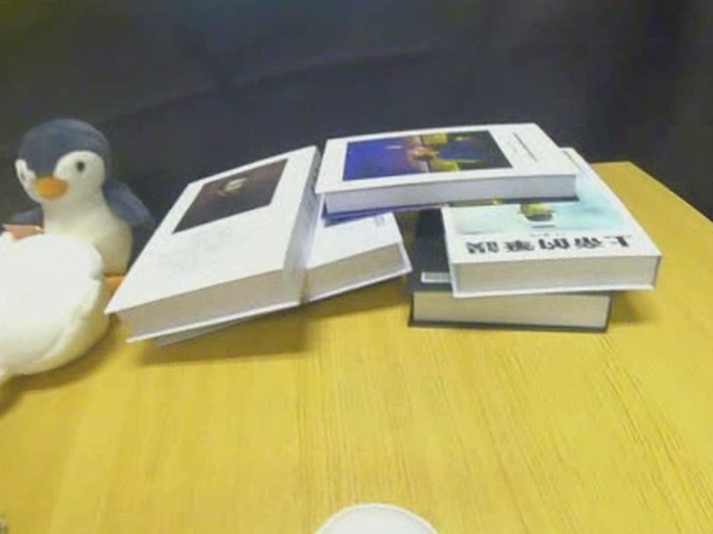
<question>So how far away from us is point 499,280 in this picture, in inches? Answer in a sentence.</question>
<answer>Point 499,280 has a depth from the camera of 16.9 in.</answer>
<question>What's the camera's distance to point 89,486, in inches? Answer in a sentence.</question>
<answer>From the lens, point 89,486 is about 13.8 in away.</answer>
<question>Say how far point 644,410 is from point 89,486. Use inches. Answer in a sentence.</question>
<answer>The distance from point 644,410 to point 89,486 is 15.9 in.</answer>
<question>Find the depth of point 236,491. Use inches. Answer in a sentence.</question>
<answer>Looking through the camera, point 236,491 is about 13.1 in away.</answer>
<question>How do point 644,410 and point 509,370 compare, which is closer to the camera? Answer in a sentence.</question>
<answer>Out of point 644,410 and point 509,370, closest to the camera is point 644,410.</answer>
<question>What's the distance to point 211,37 from the camera position, in inches? Answer in a sentence.</question>
<answer>Relative to the camera, point 211,37 sits at a depth of 26.6 in.</answer>
